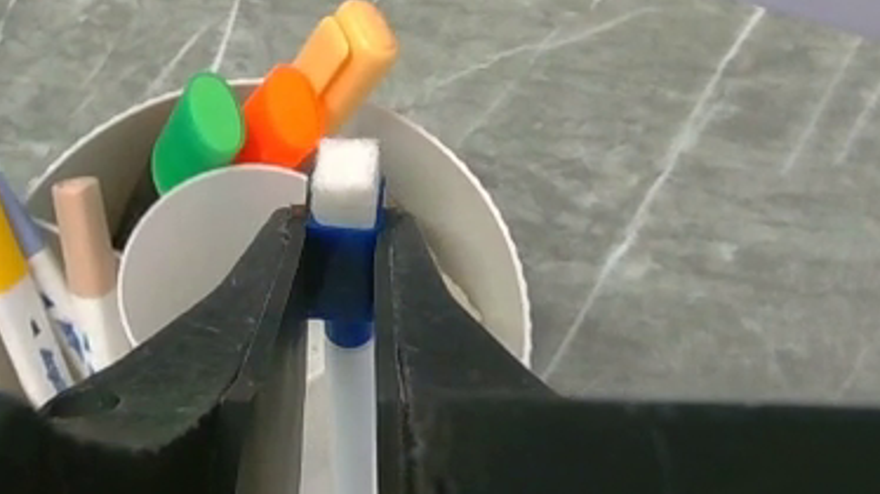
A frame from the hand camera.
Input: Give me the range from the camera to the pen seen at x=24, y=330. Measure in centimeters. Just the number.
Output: 24.4
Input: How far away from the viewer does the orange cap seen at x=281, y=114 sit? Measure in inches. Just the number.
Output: 9.6
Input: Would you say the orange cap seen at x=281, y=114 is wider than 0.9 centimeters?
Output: Yes.
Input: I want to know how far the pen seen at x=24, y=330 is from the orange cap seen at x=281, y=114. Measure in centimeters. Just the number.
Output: 8.9
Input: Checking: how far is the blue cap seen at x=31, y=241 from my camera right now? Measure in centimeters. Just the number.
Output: 24.7
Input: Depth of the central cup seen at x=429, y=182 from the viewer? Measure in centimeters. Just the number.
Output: 28.5
